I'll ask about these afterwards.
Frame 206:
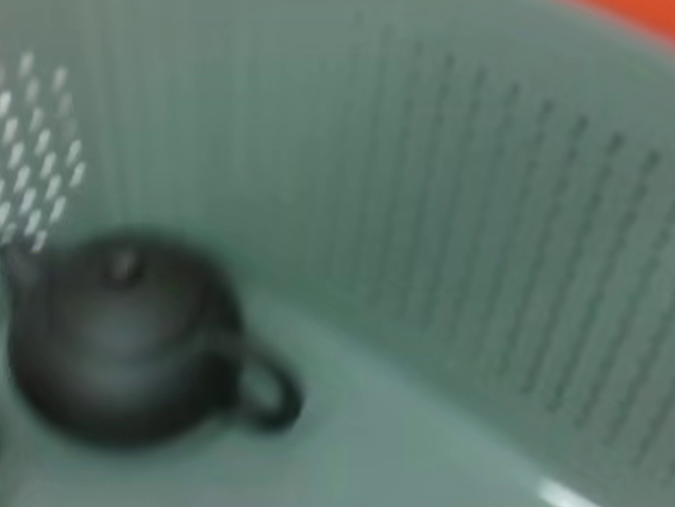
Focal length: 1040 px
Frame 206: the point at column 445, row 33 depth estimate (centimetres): 28
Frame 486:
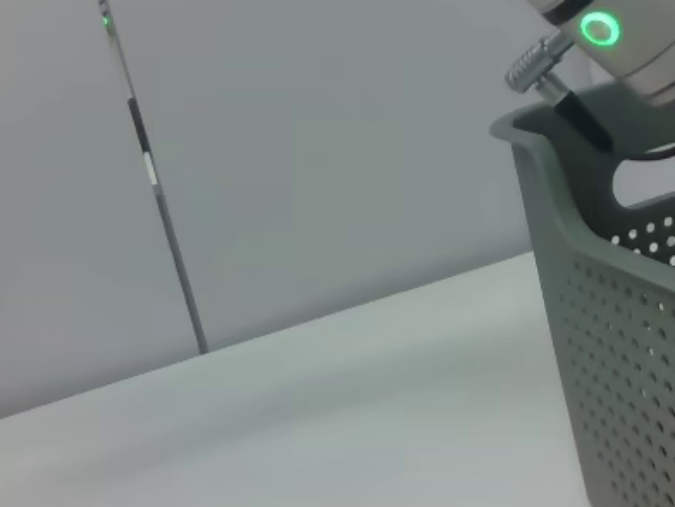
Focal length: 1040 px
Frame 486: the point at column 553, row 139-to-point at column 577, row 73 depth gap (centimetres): 41
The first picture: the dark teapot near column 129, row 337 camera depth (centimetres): 34
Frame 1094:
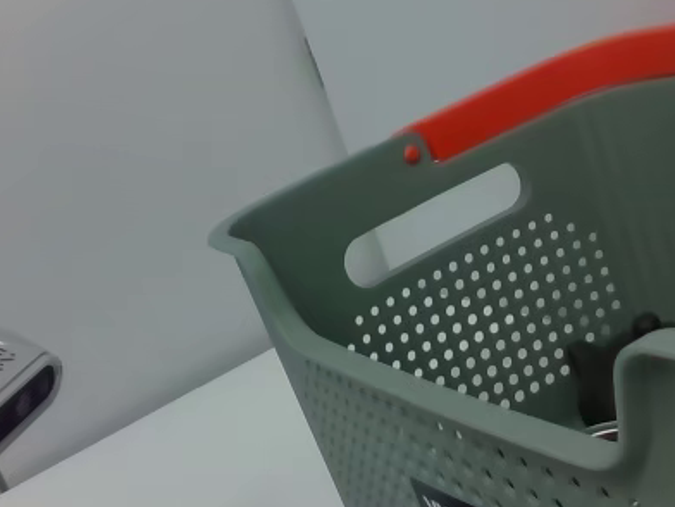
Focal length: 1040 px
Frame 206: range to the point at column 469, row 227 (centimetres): 32
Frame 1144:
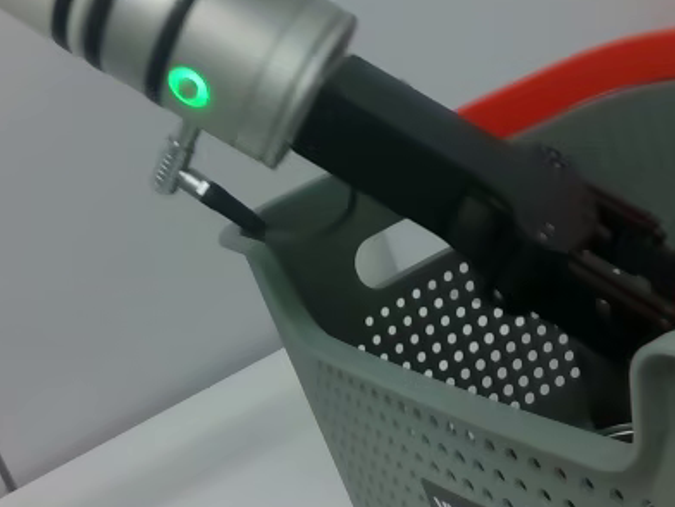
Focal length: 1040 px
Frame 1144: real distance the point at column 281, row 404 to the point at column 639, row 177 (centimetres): 34
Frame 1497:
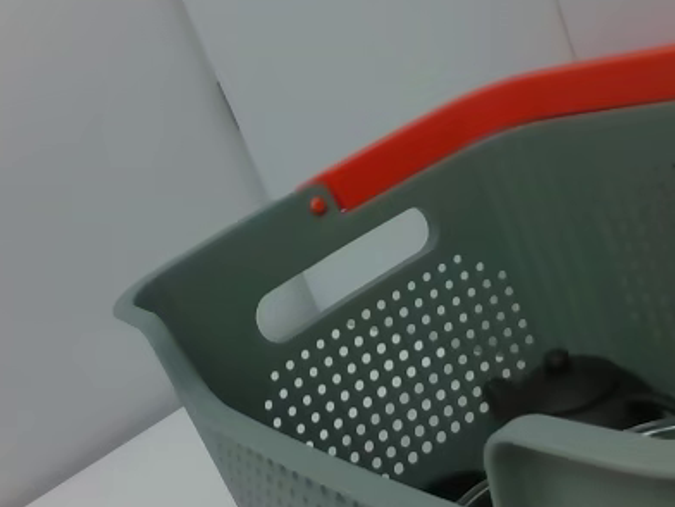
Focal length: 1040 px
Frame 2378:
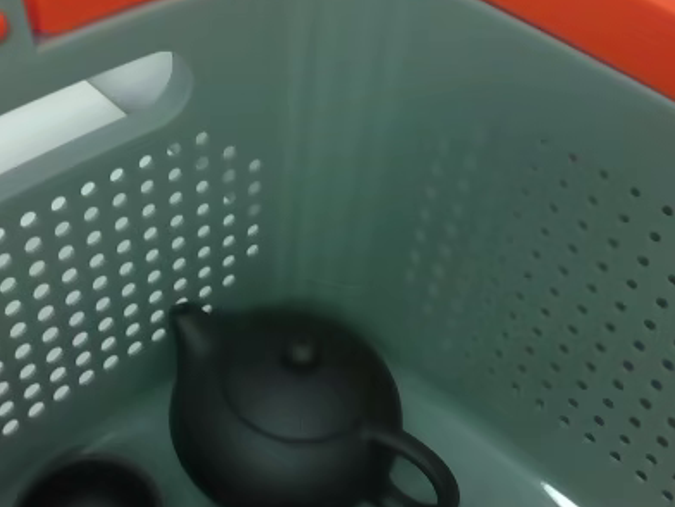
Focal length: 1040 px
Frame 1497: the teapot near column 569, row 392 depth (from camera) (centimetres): 52
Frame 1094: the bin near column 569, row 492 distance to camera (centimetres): 28
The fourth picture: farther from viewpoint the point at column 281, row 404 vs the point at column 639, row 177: point at column 281, row 404
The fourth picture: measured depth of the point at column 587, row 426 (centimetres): 58
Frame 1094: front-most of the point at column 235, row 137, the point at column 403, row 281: point at column 403, row 281
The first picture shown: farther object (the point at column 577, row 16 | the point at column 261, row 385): point at column 261, row 385
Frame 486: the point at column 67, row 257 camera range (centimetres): 85
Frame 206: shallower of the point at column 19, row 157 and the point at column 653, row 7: point at column 653, row 7
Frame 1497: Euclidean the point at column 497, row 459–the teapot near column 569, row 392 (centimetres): 31
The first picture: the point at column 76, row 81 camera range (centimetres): 35
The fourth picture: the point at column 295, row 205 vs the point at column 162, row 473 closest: point at column 295, row 205
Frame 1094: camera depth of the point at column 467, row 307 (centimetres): 55
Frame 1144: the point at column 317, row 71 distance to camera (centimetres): 35
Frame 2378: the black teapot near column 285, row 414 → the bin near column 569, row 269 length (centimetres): 10
